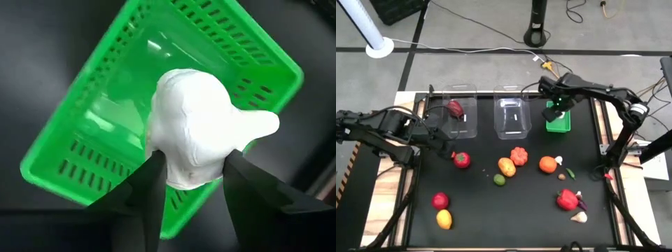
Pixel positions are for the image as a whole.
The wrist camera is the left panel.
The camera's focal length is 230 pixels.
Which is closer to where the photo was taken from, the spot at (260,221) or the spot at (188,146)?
the spot at (260,221)
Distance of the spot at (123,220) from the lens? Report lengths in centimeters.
4.5 cm
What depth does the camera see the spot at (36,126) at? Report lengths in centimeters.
18.6 cm
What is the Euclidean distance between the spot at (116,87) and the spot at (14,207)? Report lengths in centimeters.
14.3 cm
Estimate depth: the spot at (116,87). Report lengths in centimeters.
18.3 cm
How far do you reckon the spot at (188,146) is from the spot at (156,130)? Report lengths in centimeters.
2.0 cm
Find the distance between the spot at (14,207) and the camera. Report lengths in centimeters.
20.7 cm
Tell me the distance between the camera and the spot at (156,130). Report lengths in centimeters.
10.7 cm
